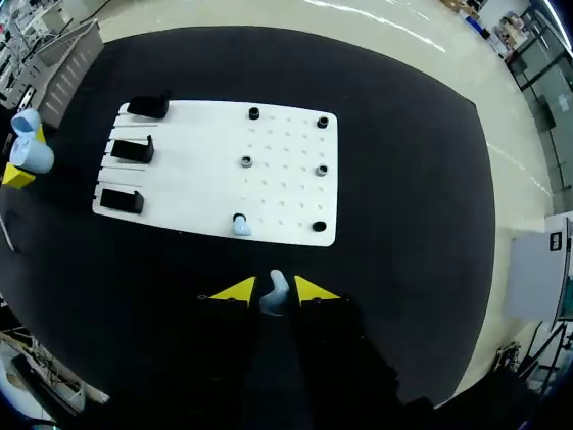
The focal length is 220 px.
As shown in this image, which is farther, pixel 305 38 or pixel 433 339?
pixel 305 38

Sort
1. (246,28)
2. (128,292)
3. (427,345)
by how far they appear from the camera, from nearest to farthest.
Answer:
(128,292) < (427,345) < (246,28)

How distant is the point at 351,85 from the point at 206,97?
0.200m

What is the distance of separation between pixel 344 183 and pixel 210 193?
0.479 feet

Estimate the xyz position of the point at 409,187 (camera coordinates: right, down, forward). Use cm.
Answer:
(15.9, -3.4, 24.8)

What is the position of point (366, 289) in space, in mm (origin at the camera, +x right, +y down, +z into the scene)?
(90, 86, 224)

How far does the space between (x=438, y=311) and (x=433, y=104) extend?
1.100 ft

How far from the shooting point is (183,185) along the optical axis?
8.33 inches

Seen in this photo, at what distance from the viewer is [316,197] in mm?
228

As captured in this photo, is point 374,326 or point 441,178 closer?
point 374,326

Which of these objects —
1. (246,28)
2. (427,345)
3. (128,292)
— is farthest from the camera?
(246,28)

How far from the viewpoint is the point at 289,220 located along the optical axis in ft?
0.727

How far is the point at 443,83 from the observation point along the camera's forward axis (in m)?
0.298

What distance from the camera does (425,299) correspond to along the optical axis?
23.2 cm

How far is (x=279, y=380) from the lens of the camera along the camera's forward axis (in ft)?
0.655

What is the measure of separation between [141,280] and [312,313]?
0.684ft

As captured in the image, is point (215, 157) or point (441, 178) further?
point (441, 178)

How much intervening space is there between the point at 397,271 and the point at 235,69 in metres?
0.334

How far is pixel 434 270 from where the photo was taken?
239 millimetres

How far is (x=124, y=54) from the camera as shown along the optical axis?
0.223m

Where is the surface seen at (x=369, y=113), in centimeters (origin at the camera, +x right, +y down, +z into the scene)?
(11.3, -13.5, 25.4)

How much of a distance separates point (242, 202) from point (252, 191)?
16 mm

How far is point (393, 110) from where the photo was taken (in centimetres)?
26.2
